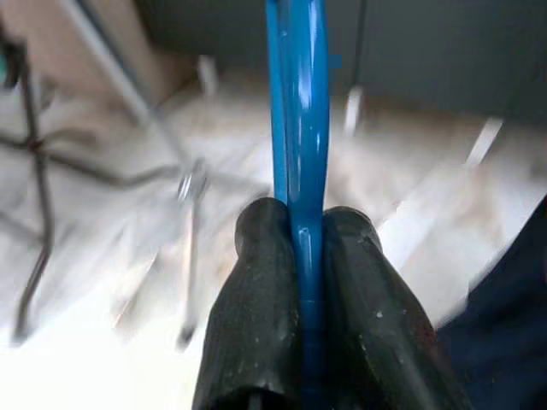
Q: How much more distant than the surface at 163,290 is the surface at 485,163 in mm?
A: 167 mm
Q: How much more distant than the surface at 308,277 is the surface at 216,43 in mm?
A: 939 mm
Q: How much more distant than the surface at 297,88 is the surface at 158,343 in mm?
A: 704 mm
